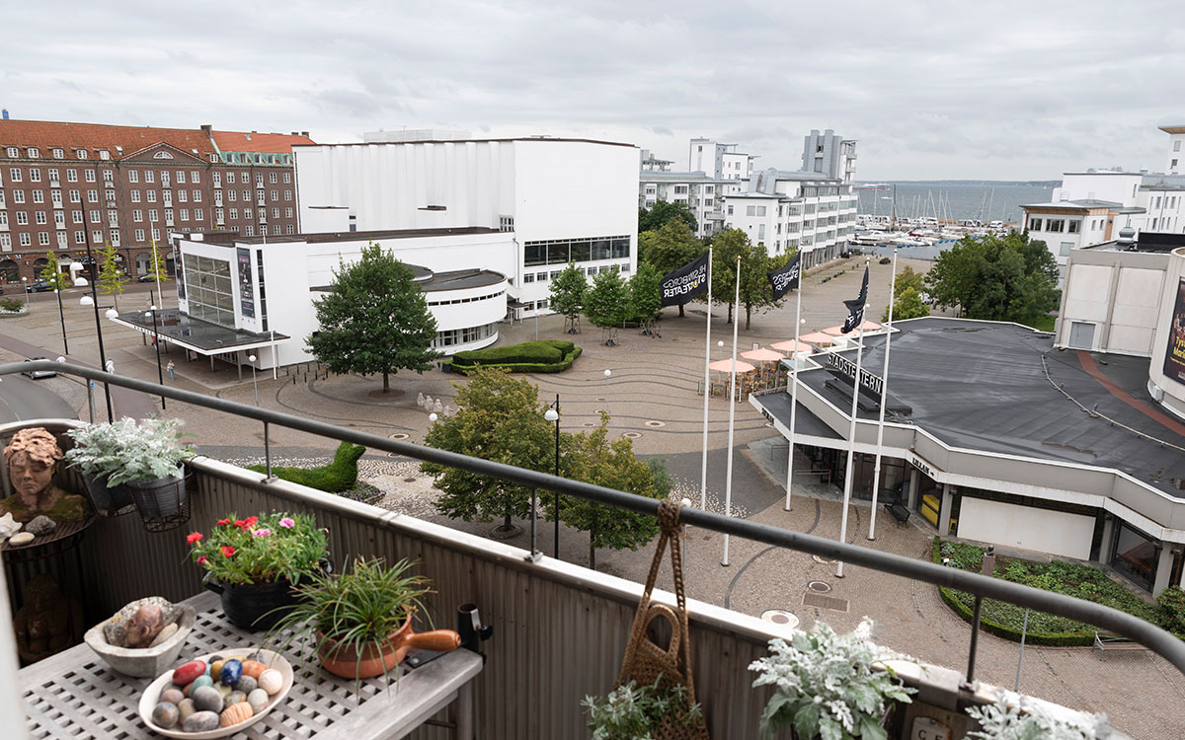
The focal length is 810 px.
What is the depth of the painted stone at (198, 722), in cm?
343.0
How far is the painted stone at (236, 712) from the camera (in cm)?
347.4
